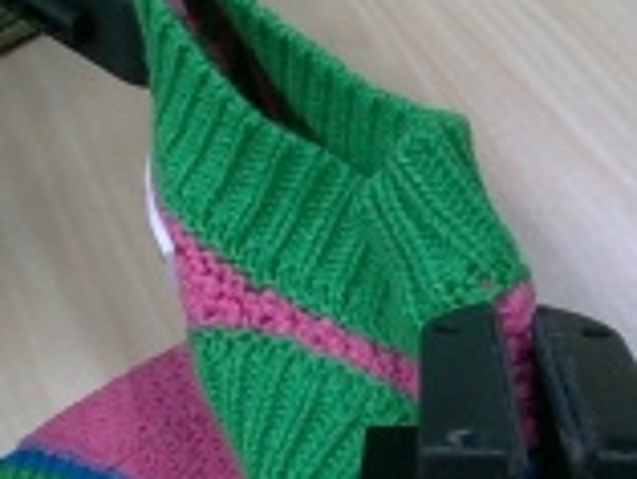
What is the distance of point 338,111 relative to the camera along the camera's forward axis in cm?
17.3

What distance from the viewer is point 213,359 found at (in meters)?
0.156

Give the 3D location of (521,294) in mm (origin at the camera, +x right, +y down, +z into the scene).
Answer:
(29, 8, 124)

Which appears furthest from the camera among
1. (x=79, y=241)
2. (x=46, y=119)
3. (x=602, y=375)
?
(x=46, y=119)

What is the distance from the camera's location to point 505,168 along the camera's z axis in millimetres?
280

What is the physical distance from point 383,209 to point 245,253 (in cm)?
2.5

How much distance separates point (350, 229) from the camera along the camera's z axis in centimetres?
14.6

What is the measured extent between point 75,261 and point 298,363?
180 millimetres

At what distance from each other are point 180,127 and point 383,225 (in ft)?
0.131

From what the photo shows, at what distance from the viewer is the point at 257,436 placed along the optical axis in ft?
0.483

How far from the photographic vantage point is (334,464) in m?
0.142

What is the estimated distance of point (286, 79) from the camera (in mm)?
167

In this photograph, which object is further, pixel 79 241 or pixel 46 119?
pixel 46 119

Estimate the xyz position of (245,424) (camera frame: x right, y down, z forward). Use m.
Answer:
(-0.012, 0.031, 0.149)

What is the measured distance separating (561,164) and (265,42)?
13.7 centimetres

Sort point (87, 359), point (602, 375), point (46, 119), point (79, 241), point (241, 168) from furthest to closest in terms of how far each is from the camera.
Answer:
point (46, 119) > point (79, 241) > point (87, 359) > point (241, 168) > point (602, 375)

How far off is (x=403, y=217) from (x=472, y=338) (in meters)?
0.043

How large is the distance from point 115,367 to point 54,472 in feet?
0.134

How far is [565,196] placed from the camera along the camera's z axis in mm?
268

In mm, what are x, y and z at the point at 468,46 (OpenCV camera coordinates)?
(54, -68, 314)

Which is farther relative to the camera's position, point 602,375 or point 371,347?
point 371,347

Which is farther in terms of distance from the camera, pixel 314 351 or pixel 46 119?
pixel 46 119

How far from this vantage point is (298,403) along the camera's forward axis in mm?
145
